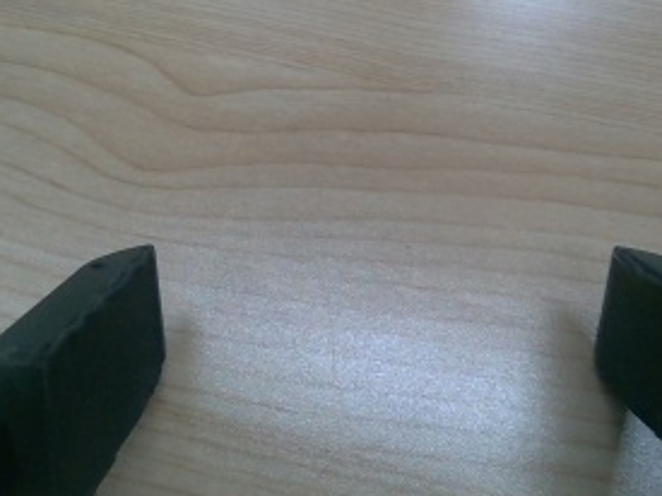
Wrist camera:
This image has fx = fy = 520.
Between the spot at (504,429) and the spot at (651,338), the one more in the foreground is the spot at (651,338).
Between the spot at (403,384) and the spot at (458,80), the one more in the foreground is the spot at (403,384).
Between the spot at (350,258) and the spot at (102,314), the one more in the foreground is the spot at (102,314).
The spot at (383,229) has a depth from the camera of 11.7 centimeters.
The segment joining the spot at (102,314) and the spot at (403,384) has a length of 5.7 centimeters.
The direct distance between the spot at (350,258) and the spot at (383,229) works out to 1.0 centimeters.
